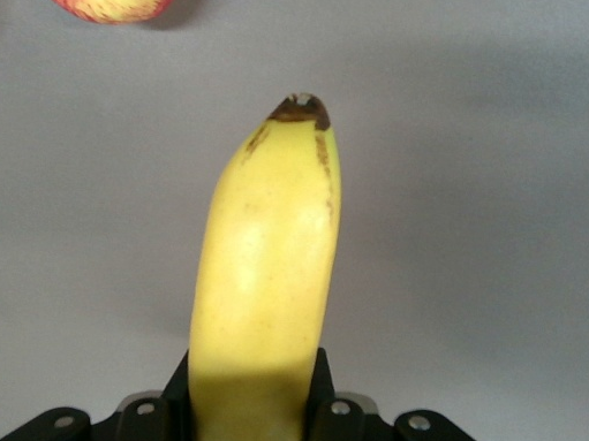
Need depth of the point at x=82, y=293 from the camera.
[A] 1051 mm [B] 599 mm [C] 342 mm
[C] 342 mm
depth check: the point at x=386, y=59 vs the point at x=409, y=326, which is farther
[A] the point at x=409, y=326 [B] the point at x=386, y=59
[A] the point at x=409, y=326
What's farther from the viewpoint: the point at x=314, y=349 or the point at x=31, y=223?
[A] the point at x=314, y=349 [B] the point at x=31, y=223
[B] the point at x=31, y=223
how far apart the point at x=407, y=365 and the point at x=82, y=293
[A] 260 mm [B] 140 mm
[A] 260 mm
